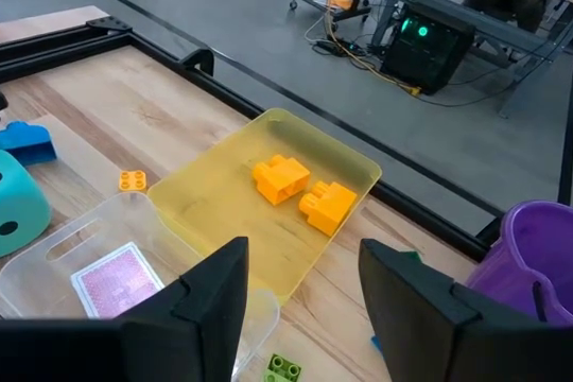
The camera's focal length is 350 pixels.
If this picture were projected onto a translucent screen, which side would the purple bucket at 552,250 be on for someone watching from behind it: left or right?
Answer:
Left
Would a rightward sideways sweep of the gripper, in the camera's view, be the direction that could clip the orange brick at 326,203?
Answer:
Yes
